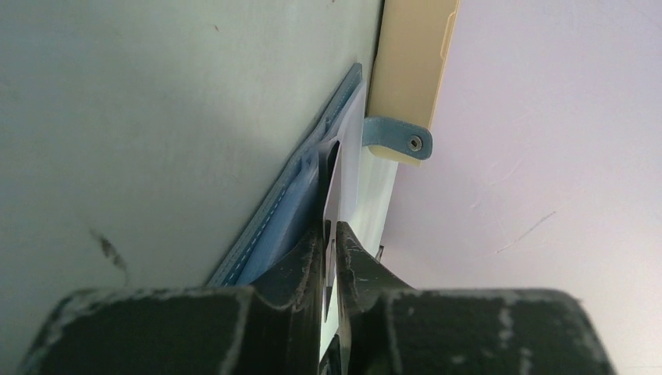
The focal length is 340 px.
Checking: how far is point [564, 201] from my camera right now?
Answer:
Estimated at 63.2 centimeters.
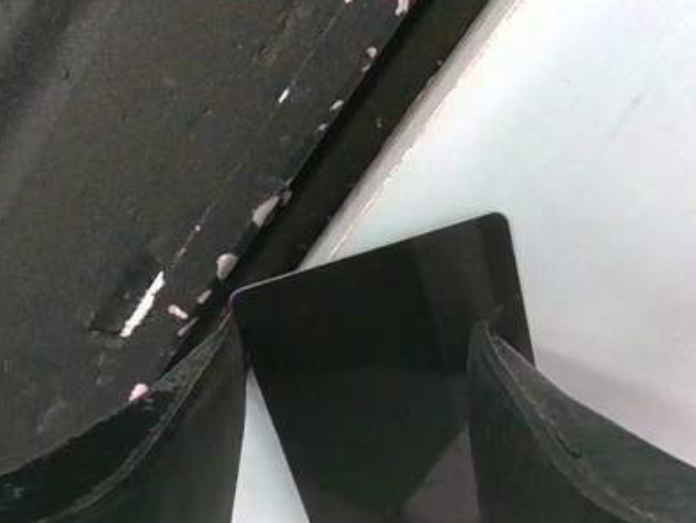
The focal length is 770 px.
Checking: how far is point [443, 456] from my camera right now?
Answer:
Estimated at 16.0 centimeters.
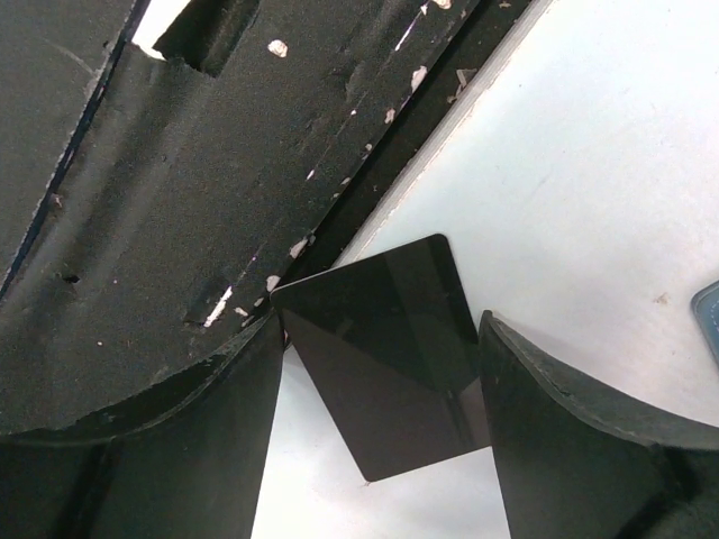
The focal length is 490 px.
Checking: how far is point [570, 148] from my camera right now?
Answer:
Estimated at 12.6 centimeters.
